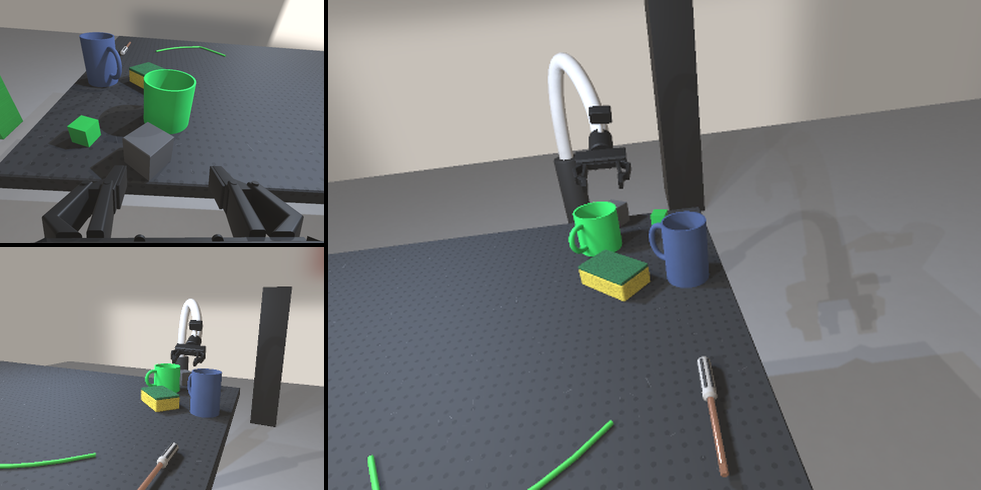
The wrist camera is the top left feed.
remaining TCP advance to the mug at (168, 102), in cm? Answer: 11.6 cm
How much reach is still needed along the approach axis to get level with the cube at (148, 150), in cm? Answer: 4.9 cm
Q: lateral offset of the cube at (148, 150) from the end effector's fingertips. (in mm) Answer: 20 mm to the left
